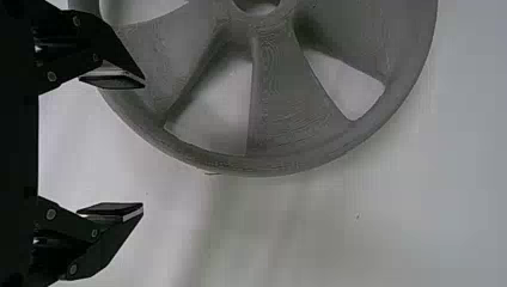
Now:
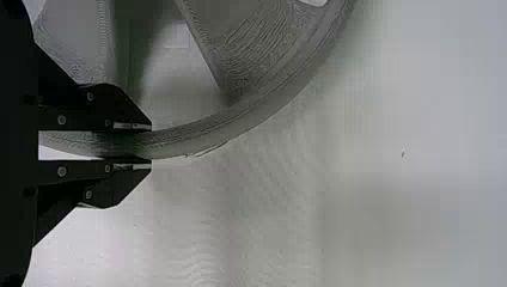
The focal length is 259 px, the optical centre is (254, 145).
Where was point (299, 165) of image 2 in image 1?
[280, 195]
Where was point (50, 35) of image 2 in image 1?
[139, 35]
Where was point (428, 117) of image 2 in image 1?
[387, 197]
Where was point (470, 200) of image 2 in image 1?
[392, 267]
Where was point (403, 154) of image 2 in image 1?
[358, 217]
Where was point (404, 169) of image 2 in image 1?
[354, 227]
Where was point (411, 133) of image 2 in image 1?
[370, 204]
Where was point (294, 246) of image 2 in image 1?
[254, 251]
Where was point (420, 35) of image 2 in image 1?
[407, 134]
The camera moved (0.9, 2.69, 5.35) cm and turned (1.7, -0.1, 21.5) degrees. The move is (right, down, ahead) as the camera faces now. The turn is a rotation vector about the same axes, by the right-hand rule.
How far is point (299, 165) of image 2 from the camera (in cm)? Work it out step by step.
In image 1: (280, 195)
Lens distortion: small
Corrected for the turn = (280, 195) rotated by (-1.7, 0.1, -21.5) degrees = (299, 190)
Disparity in y = 190 - 165 = 25 px
Pixels from centre = 190 - 145 = 45 px
Depth = (focal length * move down - pixels from centre * move ahead) / disparity = (259 * 2.69 - 45 * 5.35) / 25 = (696.71 - 240.75) / 25 = 455.96 / 25 = 18.2 cm
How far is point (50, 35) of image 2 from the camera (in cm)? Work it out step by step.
In image 1: (139, 35)
Lens distortion: small
Corrected for the turn = (139, 35) rotated by (-1.7, 0.1, -21.5) degrees = (110, 93)
Disparity in x = 110 - 50 = 60 px
Pixels from centre = 110 - 254 = -144 px
Depth = (focal length * move right - pixels from centre * move ahead) / disparity = (259 * 0.9 - (-144) * 5.35) / 60 = (233.1 - (-770.4)) / 60 = 1003.5 / 60 = 16.7 cm
